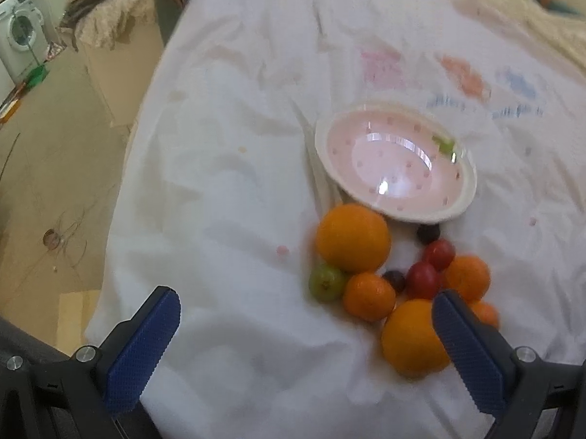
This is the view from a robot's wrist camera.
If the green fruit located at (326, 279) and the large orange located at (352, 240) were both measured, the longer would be the large orange.
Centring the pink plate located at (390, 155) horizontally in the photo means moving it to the left.
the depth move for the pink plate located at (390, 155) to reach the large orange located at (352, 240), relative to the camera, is closer
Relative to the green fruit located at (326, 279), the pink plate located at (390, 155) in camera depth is farther.
